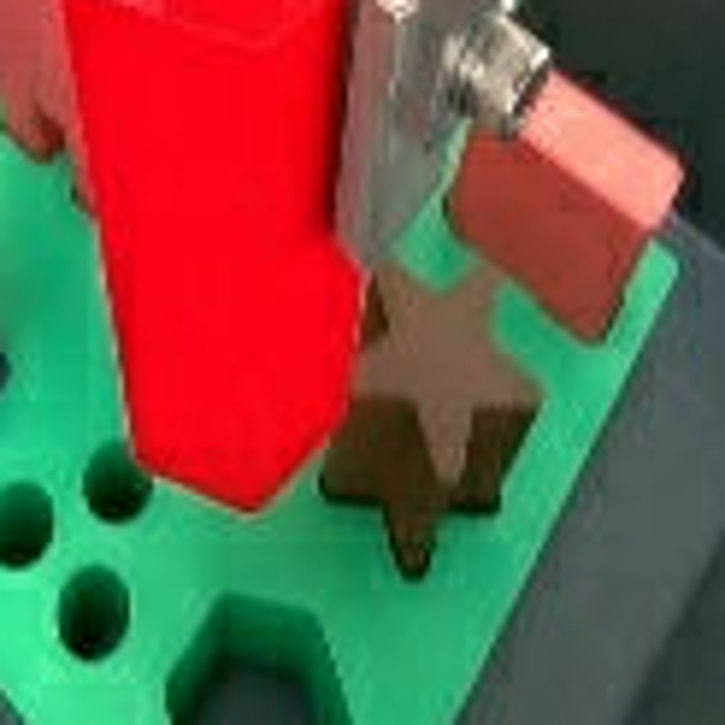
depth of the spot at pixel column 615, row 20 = 40 centimetres
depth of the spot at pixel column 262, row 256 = 13 centimetres
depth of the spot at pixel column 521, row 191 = 30 centimetres
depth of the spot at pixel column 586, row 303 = 31 centimetres
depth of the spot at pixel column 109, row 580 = 28 centimetres
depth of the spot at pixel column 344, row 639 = 27 centimetres
